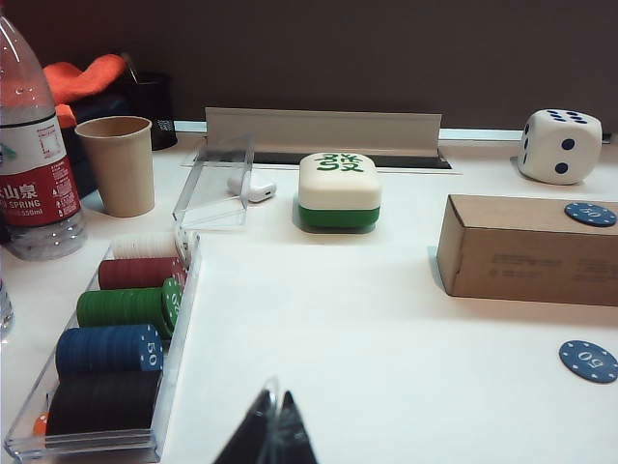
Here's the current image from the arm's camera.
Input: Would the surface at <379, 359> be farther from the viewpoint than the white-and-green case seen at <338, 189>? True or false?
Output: false
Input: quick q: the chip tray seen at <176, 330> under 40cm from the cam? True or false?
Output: true
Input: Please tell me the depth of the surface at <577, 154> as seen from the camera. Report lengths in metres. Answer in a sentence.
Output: The distance between the lens and the surface at <577, 154> is 0.56m.
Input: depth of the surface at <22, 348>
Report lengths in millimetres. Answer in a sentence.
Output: The surface at <22, 348> has a depth from the camera of 316mm.
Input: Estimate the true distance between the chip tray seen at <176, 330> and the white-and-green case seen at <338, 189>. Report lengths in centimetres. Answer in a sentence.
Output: Measured point to point, the chip tray seen at <176, 330> and the white-and-green case seen at <338, 189> are 21cm apart.
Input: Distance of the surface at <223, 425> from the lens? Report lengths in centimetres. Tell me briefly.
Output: The surface at <223, 425> appears at a camera distance of 26cm.
